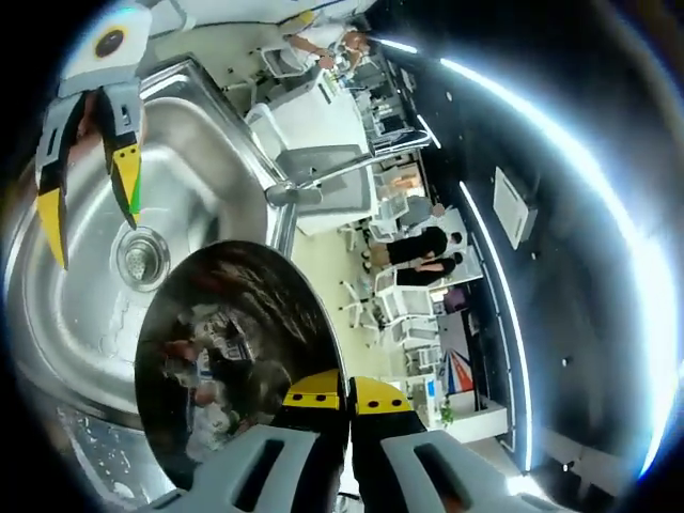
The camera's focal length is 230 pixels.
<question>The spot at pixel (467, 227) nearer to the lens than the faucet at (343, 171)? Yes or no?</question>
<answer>no</answer>
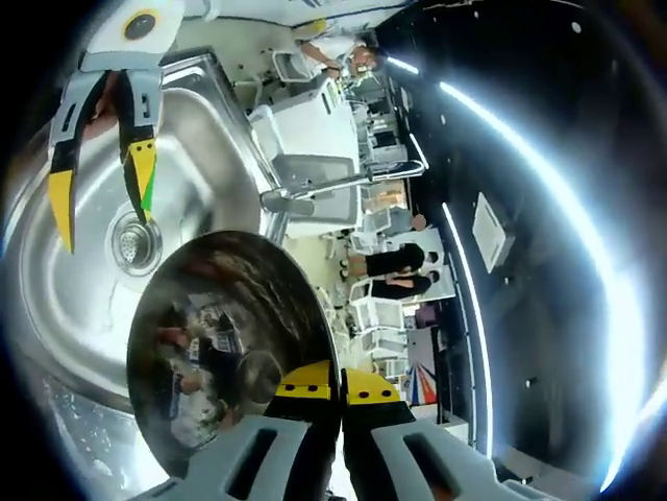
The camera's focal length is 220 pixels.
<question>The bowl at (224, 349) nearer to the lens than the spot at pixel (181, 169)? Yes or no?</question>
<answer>yes</answer>
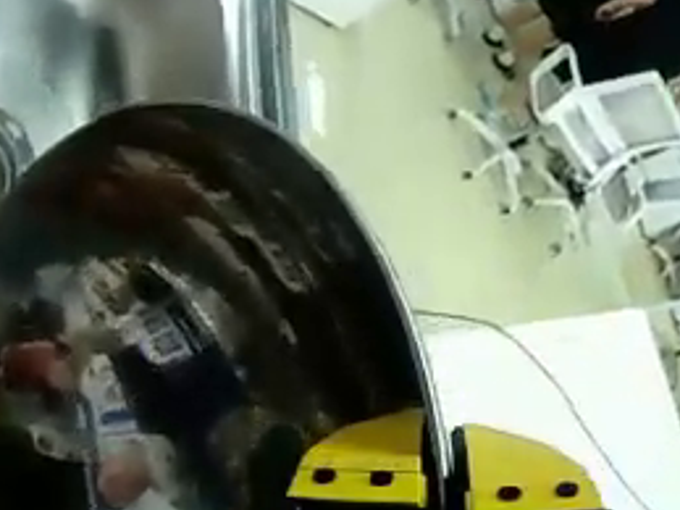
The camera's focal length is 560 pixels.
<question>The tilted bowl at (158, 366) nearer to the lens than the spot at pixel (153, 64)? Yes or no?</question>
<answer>yes</answer>
